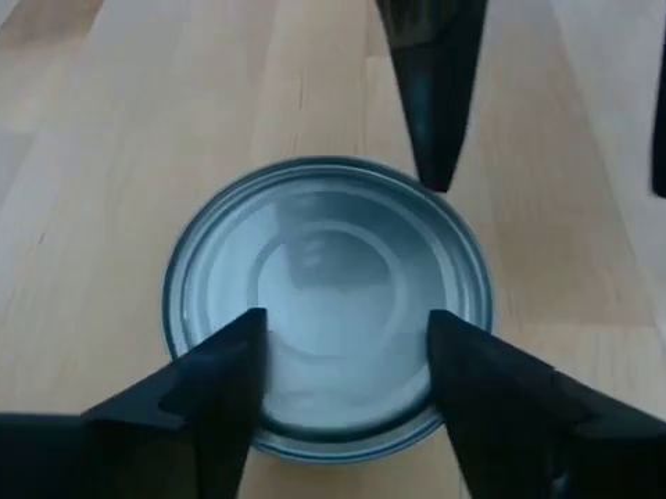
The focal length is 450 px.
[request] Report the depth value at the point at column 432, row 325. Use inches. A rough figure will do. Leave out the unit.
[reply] 4
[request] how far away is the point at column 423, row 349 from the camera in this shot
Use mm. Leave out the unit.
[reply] 104
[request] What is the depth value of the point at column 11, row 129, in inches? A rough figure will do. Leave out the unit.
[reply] 7
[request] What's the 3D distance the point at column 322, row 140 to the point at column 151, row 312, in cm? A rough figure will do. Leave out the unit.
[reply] 9
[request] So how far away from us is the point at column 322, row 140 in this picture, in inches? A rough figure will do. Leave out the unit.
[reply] 7
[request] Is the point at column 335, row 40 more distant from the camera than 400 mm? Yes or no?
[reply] no
